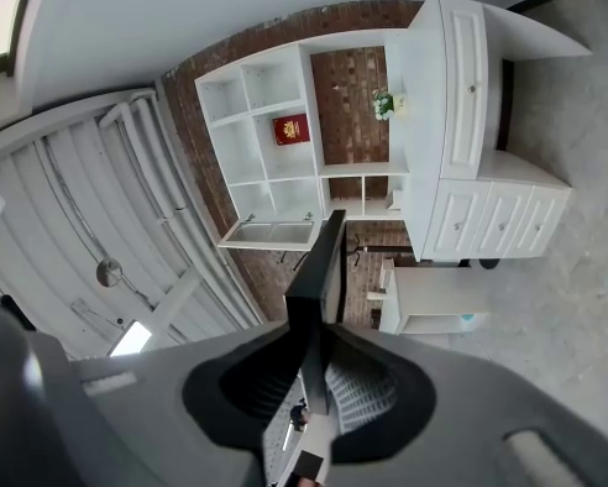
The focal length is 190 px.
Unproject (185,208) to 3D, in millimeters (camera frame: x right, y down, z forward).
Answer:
(-1152, -335, 1628)

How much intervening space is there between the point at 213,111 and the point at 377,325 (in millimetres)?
2896

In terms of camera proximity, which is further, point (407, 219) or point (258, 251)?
point (258, 251)

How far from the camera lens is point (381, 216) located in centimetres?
113.9

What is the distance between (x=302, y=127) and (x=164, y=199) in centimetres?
130.0

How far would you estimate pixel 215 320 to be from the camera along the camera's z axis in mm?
2570

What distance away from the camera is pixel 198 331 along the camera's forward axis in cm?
225.2

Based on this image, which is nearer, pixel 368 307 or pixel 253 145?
pixel 253 145

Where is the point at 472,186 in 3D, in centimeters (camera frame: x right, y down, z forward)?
(64.6, -21.4, 54.6)

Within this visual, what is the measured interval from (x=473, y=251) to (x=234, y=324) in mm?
3274

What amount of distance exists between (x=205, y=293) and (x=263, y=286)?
0.828 metres

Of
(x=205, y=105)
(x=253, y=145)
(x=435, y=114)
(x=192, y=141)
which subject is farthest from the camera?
(x=192, y=141)

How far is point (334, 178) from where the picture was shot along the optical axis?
138.1 cm

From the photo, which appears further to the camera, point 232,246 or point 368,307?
point 368,307

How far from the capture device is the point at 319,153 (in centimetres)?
110.6

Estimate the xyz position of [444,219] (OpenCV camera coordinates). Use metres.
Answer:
(0.588, -0.097, 0.667)

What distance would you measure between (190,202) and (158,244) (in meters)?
0.612

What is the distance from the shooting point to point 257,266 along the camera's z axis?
2354 mm

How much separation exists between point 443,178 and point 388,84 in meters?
0.755

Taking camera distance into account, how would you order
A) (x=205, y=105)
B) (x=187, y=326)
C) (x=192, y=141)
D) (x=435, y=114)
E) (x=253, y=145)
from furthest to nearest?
(x=187, y=326) > (x=192, y=141) > (x=253, y=145) > (x=205, y=105) > (x=435, y=114)

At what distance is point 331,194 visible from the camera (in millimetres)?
1472

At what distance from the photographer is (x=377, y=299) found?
1.996 metres

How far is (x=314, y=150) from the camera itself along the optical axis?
99.5 centimetres
